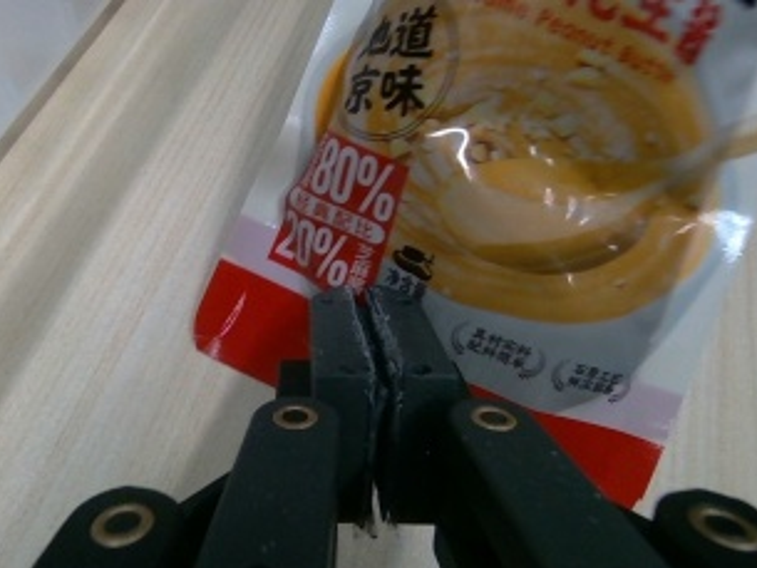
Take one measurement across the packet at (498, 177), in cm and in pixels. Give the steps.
True size ≈ 8.9 cm
Edges: (292, 106), (735, 259)
Apparent size = √((735 − 292)² + (259 − 106)²) = 469 px
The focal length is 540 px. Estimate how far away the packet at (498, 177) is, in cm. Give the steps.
Distance = focal length × true size / apparent size = 540 × 8.9 / 469 = 10.2 cm
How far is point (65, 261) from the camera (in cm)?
11.8
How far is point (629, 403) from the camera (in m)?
0.10
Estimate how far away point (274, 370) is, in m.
0.11
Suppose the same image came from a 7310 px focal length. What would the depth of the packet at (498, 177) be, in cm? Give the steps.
Distance = focal length × true size / apparent size = 7310 × 8.9 / 469 = 138.7 cm
